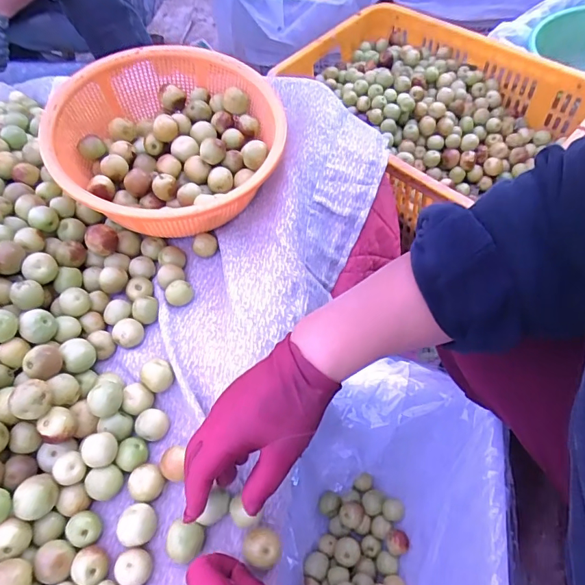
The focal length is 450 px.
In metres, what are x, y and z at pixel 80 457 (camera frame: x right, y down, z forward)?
(-0.184, 0.143, 0.390)

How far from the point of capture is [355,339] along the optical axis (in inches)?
12.11

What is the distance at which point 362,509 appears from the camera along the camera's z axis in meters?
0.60

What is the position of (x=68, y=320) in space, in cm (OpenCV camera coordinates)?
(-22.9, 2.8, 45.9)

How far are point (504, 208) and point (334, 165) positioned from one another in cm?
29.3

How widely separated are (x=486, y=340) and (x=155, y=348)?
12.63 inches

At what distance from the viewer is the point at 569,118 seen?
0.90 metres

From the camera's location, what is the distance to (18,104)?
663 millimetres

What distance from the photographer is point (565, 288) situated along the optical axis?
0.28m

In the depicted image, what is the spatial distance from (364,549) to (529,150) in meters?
0.77

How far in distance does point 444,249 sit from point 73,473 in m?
0.35

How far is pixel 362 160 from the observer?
0.57m

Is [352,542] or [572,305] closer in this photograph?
[572,305]

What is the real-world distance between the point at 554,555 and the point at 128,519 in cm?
58.8

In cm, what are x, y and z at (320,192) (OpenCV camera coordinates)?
(3.4, -12.2, 54.4)

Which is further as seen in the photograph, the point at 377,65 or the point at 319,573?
the point at 377,65

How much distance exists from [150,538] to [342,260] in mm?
356

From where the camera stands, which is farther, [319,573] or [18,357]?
[319,573]

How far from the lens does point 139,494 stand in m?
0.38

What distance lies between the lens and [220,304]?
489 millimetres

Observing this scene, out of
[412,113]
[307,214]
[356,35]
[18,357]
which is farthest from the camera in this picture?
[356,35]

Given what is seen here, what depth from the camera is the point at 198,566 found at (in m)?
0.33

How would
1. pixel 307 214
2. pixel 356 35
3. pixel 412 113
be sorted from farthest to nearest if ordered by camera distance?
pixel 356 35 → pixel 412 113 → pixel 307 214
